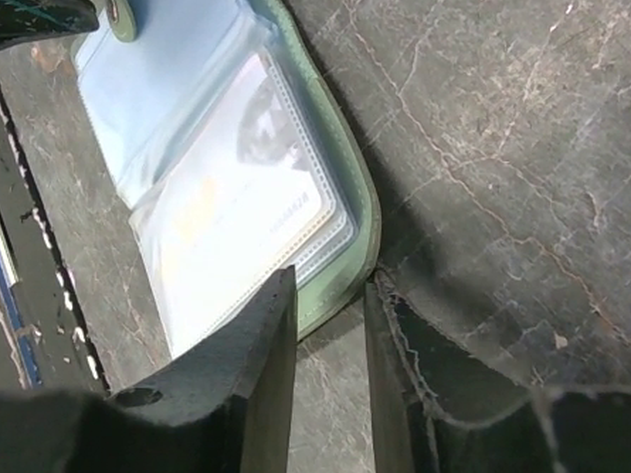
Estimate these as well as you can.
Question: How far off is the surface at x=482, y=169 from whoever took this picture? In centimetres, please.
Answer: Depth: 13.8 centimetres.

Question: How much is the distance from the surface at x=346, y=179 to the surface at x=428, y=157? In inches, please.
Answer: Straight line: 0.8 inches.

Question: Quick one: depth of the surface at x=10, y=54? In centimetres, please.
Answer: Roughly 30.9 centimetres.

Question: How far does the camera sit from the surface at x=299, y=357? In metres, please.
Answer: Its depth is about 0.186 metres.

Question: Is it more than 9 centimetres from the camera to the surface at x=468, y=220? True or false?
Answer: True

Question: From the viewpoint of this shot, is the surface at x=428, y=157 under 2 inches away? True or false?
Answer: False

